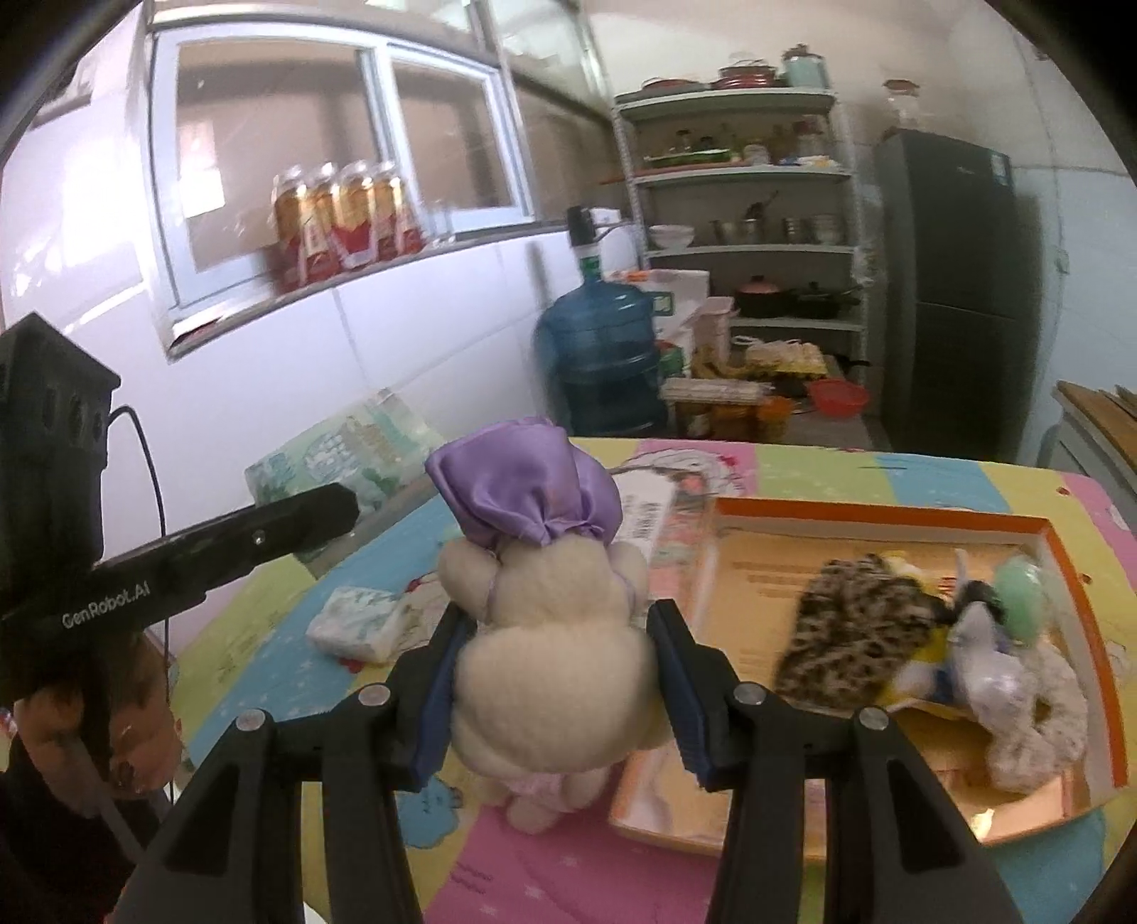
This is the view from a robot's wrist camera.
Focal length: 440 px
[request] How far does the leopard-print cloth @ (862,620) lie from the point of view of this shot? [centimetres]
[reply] 16.8cm
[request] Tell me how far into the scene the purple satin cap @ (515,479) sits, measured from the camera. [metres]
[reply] 0.107m
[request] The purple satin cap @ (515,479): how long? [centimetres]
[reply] 4.8cm
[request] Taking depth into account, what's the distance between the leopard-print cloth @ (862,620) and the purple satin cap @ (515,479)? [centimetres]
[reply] 17.9cm
